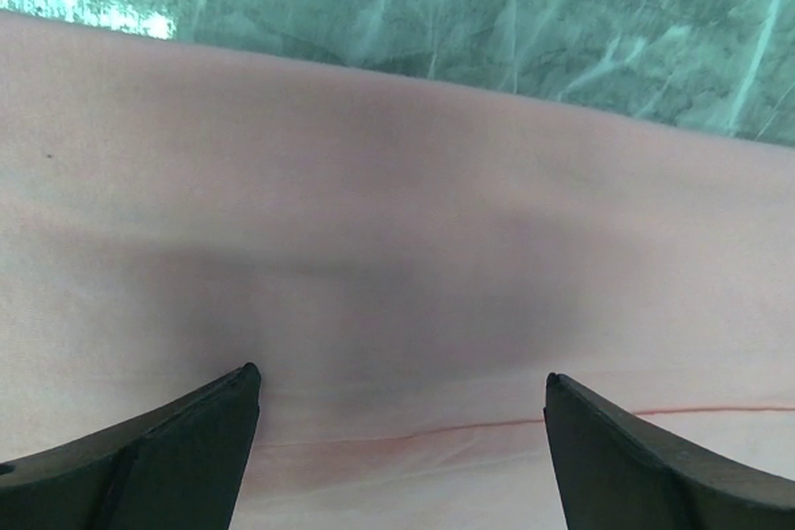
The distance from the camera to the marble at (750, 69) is 16.4 centimeters.
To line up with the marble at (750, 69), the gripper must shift right.
